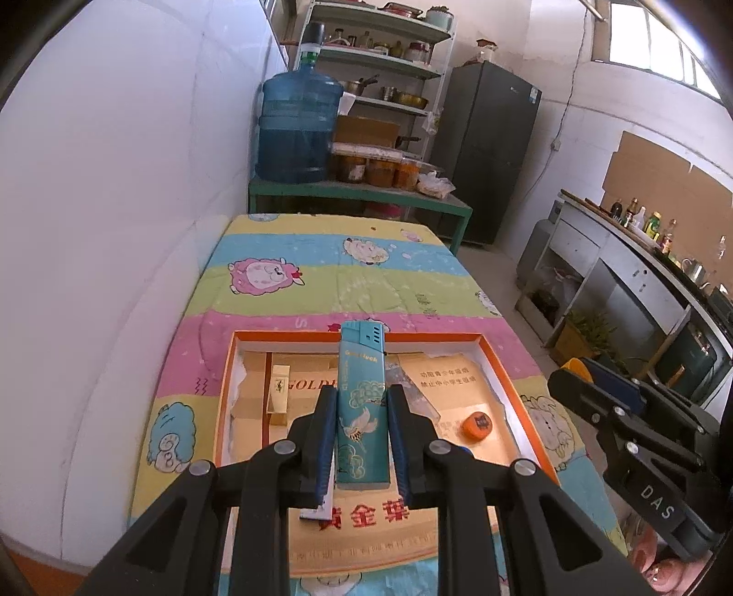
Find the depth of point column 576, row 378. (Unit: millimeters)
116 millimeters.

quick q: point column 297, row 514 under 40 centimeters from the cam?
Yes.

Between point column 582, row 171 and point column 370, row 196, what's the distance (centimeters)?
167.6 centimeters.

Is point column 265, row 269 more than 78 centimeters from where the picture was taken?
No.

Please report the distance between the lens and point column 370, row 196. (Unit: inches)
34.8 inches.

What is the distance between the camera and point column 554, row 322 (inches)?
49.3 inches.

